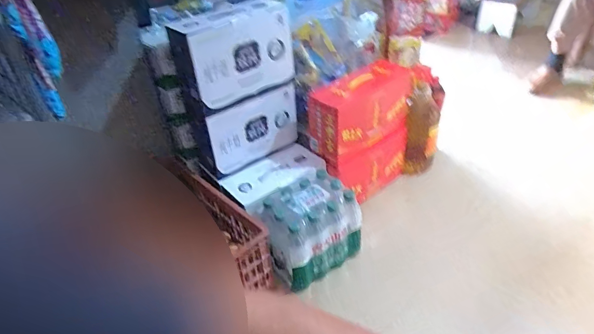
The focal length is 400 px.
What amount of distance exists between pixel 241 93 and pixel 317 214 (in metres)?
0.393

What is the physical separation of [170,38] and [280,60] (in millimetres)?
296

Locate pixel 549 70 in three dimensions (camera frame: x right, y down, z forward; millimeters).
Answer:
(1180, -453, 1901)

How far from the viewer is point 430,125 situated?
1369mm

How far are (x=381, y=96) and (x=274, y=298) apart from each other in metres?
1.093

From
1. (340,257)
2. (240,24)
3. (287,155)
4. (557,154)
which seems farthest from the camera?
(557,154)

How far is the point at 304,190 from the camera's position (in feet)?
3.637

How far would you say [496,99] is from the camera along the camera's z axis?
1.899 meters

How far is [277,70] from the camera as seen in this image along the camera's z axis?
1.122 meters

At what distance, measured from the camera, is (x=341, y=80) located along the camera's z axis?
4.025ft

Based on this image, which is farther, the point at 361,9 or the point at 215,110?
the point at 361,9

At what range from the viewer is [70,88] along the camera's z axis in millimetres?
942

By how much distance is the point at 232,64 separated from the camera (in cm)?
104.8

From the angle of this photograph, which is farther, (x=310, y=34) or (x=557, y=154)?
(x=557, y=154)

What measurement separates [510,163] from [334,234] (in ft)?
2.707

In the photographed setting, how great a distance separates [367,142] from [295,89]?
29.5 centimetres

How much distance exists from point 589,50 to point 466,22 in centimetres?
72.0

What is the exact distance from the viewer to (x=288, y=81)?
3.797ft

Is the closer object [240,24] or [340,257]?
[240,24]

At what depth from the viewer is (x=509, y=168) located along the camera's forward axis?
147.4 cm

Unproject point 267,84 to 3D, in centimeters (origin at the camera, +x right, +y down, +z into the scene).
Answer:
(-8.5, -23.4, 113.3)

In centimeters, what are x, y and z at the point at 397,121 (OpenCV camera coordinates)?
(33.3, -15.1, 133.1)

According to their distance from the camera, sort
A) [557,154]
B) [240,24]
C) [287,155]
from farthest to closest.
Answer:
[557,154] > [287,155] > [240,24]
